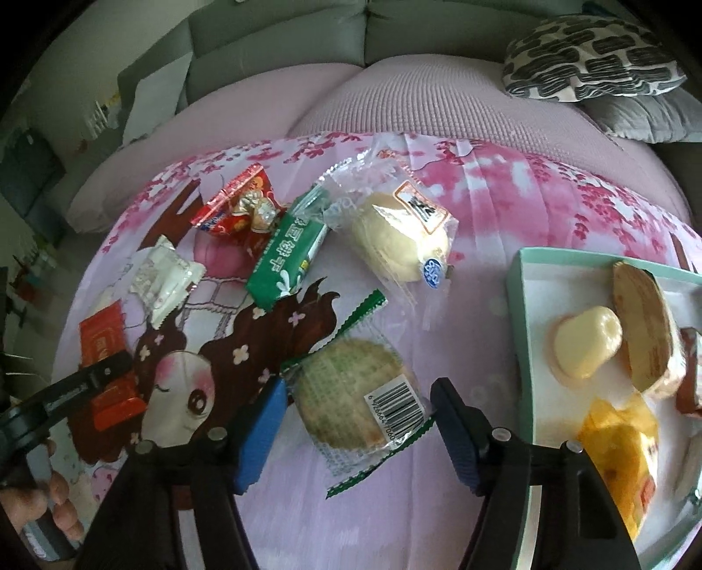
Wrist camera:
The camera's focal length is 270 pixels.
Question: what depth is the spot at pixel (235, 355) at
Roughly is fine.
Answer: Approx. 165 mm.

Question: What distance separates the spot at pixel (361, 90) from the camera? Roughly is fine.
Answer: Approx. 338 mm.

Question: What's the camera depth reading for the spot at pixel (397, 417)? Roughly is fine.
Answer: Approx. 98 mm.

